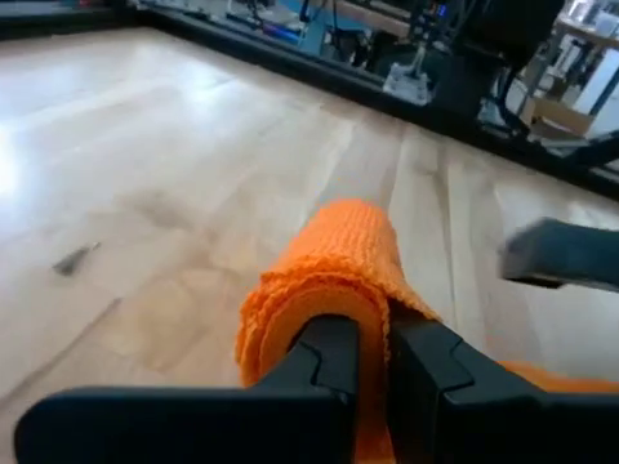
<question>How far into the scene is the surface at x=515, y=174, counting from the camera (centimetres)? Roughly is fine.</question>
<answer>43 centimetres</answer>
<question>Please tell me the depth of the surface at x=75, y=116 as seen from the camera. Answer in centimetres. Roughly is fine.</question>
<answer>27 centimetres</answer>
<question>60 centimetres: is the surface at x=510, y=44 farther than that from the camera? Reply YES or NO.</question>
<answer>NO</answer>
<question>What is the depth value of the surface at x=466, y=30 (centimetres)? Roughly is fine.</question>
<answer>41 centimetres</answer>
